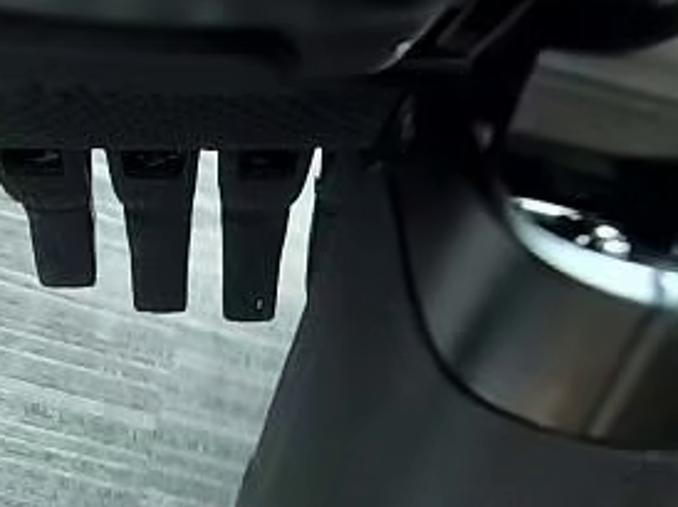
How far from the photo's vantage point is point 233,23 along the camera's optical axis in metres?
0.06

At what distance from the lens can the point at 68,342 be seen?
0.62 meters

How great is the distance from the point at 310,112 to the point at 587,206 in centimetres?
2.7

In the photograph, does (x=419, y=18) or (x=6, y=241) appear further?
(x=6, y=241)

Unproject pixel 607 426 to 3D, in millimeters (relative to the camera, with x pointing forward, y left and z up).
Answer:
(67, -22, -15)

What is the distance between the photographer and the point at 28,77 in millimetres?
63

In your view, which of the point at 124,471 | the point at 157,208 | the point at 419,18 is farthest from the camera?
the point at 124,471

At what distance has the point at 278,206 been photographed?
0.16 meters

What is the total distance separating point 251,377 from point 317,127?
1.980ft

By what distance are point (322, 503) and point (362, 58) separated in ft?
0.15

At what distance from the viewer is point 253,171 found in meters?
0.13

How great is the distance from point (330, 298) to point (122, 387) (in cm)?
59.2

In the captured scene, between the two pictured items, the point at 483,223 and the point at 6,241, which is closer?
the point at 483,223

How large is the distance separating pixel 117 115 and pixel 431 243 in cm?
3.8

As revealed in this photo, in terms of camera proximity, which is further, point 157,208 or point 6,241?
point 6,241

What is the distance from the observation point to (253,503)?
9.1 centimetres

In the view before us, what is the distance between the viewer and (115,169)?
140 mm

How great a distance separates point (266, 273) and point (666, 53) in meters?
0.13

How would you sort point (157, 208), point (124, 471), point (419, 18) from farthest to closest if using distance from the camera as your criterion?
1. point (124, 471)
2. point (157, 208)
3. point (419, 18)

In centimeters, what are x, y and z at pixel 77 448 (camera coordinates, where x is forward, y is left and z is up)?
(60.4, 22.0, -16.7)

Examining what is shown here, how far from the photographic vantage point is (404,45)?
6.2 cm

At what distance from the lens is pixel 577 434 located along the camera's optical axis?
6.7 centimetres

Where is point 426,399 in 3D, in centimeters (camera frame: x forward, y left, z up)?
(7.0, -0.8, -1.3)
